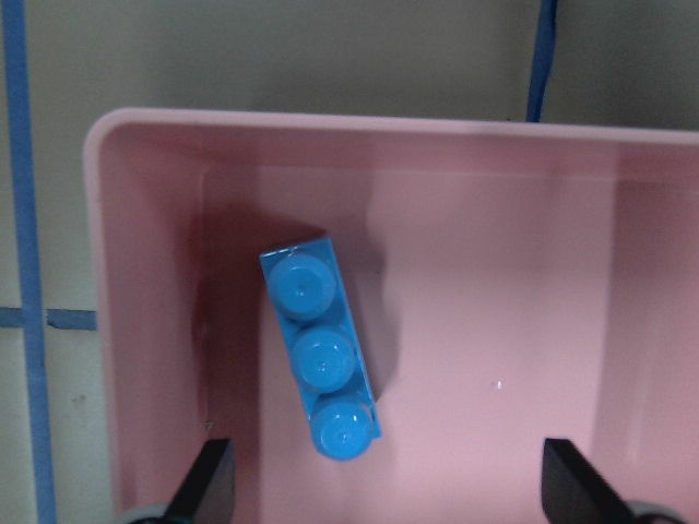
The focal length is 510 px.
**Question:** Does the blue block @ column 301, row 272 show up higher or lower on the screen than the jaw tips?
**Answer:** higher

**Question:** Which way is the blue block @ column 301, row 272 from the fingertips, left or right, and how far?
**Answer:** left by 0.032 m

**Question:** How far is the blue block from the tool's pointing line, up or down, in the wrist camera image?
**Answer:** up by 0.050 m

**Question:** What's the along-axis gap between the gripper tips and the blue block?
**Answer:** 0.040 m

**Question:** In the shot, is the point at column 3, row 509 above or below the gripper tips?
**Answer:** below

